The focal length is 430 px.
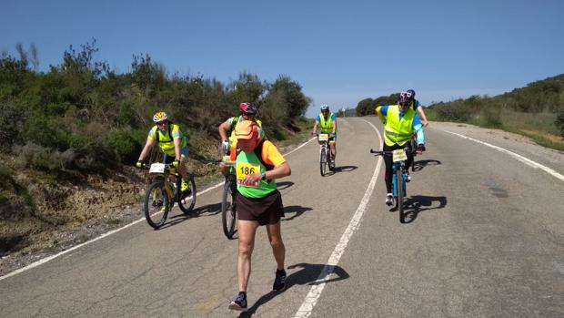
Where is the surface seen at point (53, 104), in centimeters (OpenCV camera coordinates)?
(-723, -172, 1352)

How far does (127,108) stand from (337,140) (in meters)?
12.7

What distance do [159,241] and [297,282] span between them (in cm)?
297

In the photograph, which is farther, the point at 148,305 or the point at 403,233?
the point at 403,233

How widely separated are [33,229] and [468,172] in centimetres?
1005

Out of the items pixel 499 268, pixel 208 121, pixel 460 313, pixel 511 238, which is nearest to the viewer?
pixel 460 313

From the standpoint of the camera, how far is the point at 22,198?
8352mm

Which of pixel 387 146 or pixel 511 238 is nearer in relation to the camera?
pixel 511 238

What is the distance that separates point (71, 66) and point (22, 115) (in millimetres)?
6412

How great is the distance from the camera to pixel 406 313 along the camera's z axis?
13.1ft

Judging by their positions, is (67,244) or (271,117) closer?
(67,244)

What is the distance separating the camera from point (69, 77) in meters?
15.3

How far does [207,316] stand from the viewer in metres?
4.23

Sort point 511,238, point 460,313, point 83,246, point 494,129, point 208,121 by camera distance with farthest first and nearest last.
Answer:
point 494,129 → point 208,121 → point 83,246 → point 511,238 → point 460,313

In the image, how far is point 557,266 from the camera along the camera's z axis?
484cm

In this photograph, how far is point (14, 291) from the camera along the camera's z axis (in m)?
5.31

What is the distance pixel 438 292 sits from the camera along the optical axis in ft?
14.3

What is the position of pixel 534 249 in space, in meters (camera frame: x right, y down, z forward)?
(3.21, 1.14, 5.44)

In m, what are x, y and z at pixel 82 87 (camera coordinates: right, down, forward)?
(-7.13, -2.56, 15.27)

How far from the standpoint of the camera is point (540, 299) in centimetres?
410

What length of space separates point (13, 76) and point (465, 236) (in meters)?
14.1

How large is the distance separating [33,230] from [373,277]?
6414 millimetres

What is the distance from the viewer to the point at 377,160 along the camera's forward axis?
47.2ft
